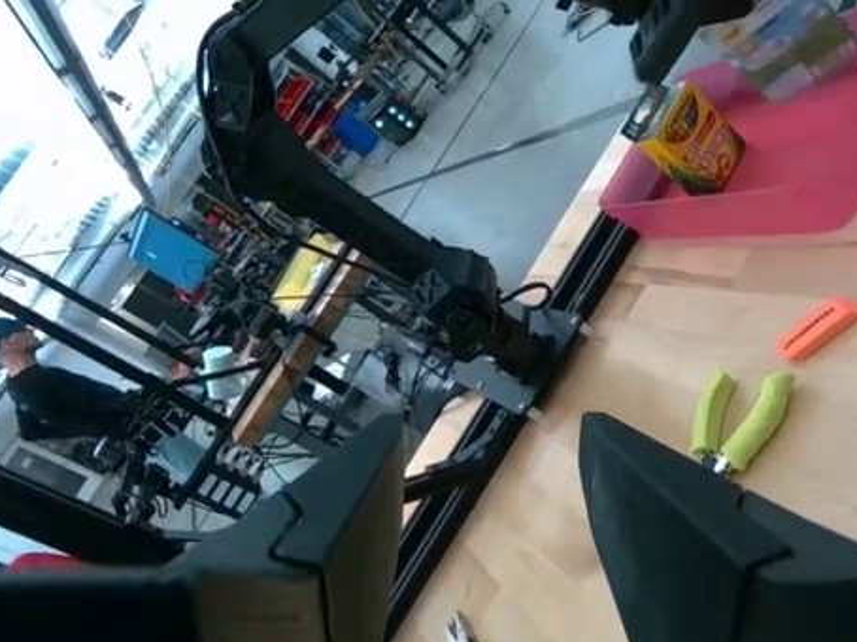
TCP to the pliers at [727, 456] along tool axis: 270 mm
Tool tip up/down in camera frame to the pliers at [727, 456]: down
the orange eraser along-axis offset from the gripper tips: 306 mm
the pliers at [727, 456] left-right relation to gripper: right
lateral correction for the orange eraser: right
